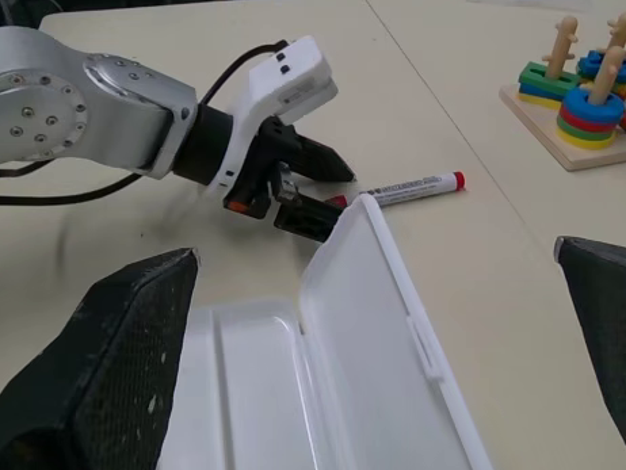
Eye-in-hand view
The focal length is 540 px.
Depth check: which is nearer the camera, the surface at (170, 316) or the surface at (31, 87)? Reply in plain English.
In the depth comparison of the surface at (170, 316) and the surface at (31, 87), the closer one is the surface at (170, 316).
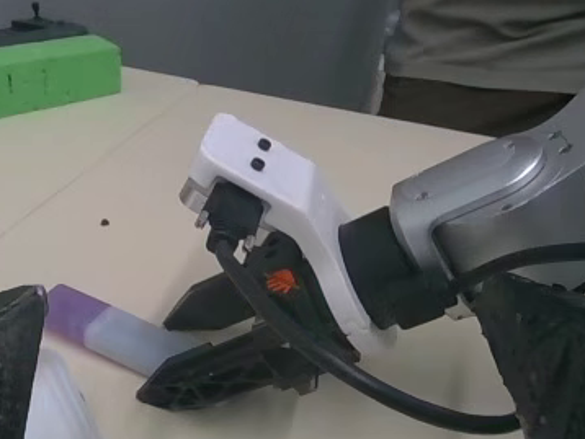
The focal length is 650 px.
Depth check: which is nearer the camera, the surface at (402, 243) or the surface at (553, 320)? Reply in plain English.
In the depth comparison of the surface at (402, 243) and the surface at (553, 320), the closer one is the surface at (553, 320).
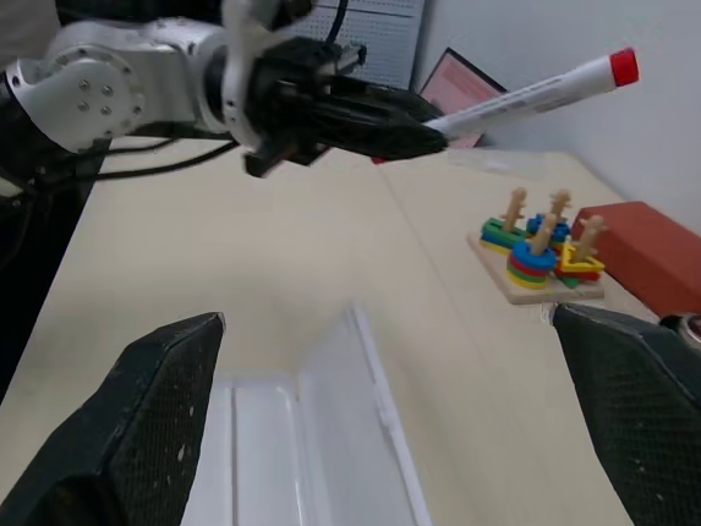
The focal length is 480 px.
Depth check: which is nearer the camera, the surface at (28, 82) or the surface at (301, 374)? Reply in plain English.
In the depth comparison of the surface at (28, 82) and the surface at (301, 374), the closer one is the surface at (28, 82).
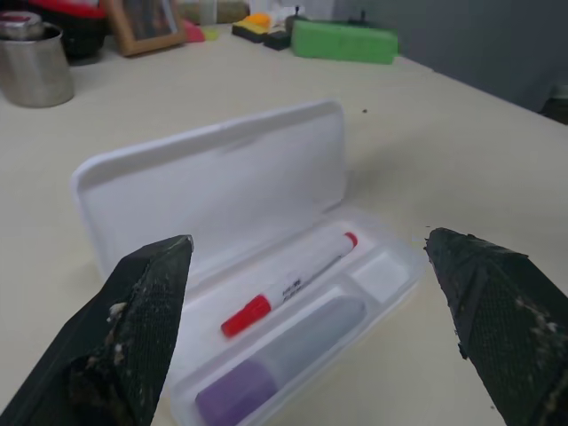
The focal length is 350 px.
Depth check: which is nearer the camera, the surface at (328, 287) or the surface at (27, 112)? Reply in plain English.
In the depth comparison of the surface at (328, 287) and the surface at (27, 112), the closer one is the surface at (328, 287).
